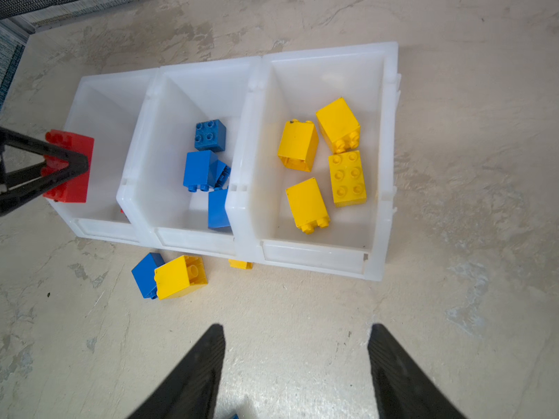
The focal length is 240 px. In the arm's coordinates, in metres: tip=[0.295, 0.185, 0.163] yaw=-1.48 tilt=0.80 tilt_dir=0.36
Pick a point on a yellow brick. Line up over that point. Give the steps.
Yellow brick: pixel (306, 203)
Going straight down, the gripper lands at: (334, 306)
Offset right in the picture ≈ -0.018 m
Offset up in the picture ≈ 0.089 m
Picture right, in the arm's axes = (cos(yaw), sin(yaw)) = (cos(-1.48), sin(-1.48)) = (0.091, -0.996)
Picture up, in the arm's axes = (-sin(yaw), cos(yaw)) = (0.996, 0.091)
Move = offset right × picture right + offset up × picture up = -0.018 × (0.091, -0.996) + 0.089 × (0.996, 0.091) = (0.087, 0.026) m
New position = tip + move = (0.295, 0.185) + (0.087, 0.026) = (0.382, 0.211) m
Distance to move = √(0.087² + 0.026²) = 0.091 m
Lined up to begin with (within 0.02 m)? 0.091 ≥ 0.02, so no
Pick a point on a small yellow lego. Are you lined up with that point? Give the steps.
Small yellow lego: pixel (339, 124)
Going straight down, the gripper lands at: (334, 306)
Offset right in the picture ≈ 0.018 m
Offset up in the picture ≈ 0.163 m
Picture right, in the arm's axes = (cos(yaw), sin(yaw)) = (cos(-1.48), sin(-1.48)) = (0.091, -0.996)
Picture up, in the arm's axes = (-sin(yaw), cos(yaw)) = (0.996, 0.091)
Move = offset right × picture right + offset up × picture up = 0.018 × (0.091, -0.996) + 0.163 × (0.996, 0.091) = (0.164, -0.003) m
New position = tip + move = (0.295, 0.185) + (0.164, -0.003) = (0.459, 0.182) m
Distance to move = √(0.164² + (-0.003)²) = 0.164 m
Lined up (within 0.02 m)? 0.164 ≥ 0.02, so no
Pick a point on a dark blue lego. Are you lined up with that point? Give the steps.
Dark blue lego: pixel (210, 130)
Going straight down, the gripper lands at: (334, 306)
Offset right in the picture ≈ -0.138 m
Offset up in the picture ≈ 0.190 m
Picture right, in the arm's axes = (cos(yaw), sin(yaw)) = (cos(-1.48), sin(-1.48)) = (0.091, -0.996)
Picture up, in the arm's axes = (-sin(yaw), cos(yaw)) = (0.996, 0.091)
Move = offset right × picture right + offset up × picture up = -0.138 × (0.091, -0.996) + 0.190 × (0.996, 0.091) = (0.177, 0.155) m
New position = tip + move = (0.295, 0.185) + (0.177, 0.155) = (0.472, 0.340) m
Distance to move = √(0.177² + 0.155²) = 0.235 m
Lined up (within 0.02 m)? 0.235 ≥ 0.02, so no
